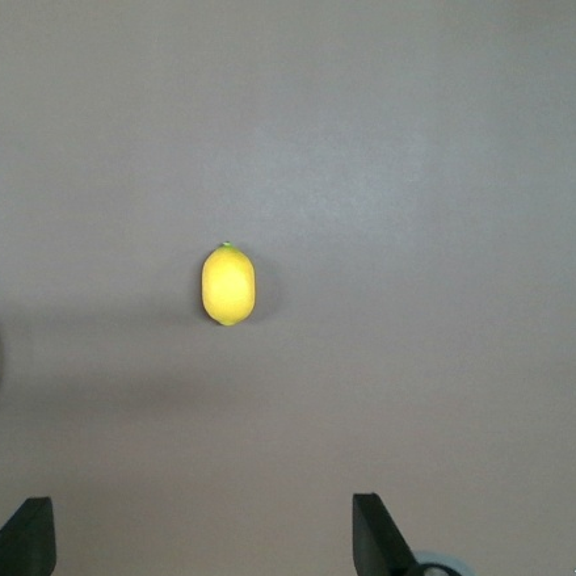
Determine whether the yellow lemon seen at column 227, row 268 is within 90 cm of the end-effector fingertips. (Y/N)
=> Y
